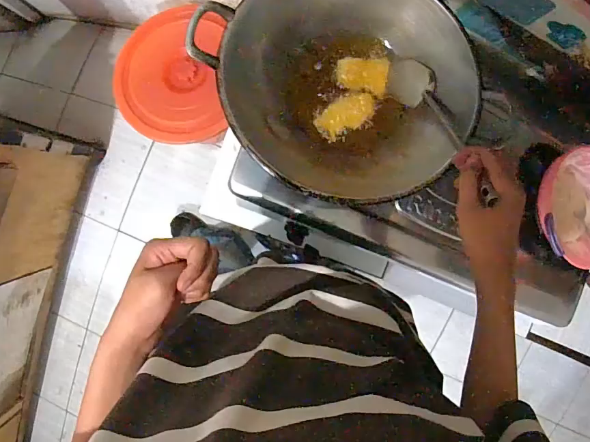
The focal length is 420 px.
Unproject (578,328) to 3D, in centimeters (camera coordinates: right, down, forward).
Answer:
(73.0, 23.6, 86.7)

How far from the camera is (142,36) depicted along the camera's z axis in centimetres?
100.1

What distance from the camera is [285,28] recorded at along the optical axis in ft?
1.972

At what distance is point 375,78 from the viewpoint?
0.642m

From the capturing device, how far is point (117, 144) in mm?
1372

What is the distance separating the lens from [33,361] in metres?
1.241

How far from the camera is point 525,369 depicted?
1.376 metres

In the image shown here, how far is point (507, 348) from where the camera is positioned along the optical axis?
37.4 cm

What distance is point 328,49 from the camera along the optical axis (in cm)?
62.6

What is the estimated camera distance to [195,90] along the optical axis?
1004 millimetres
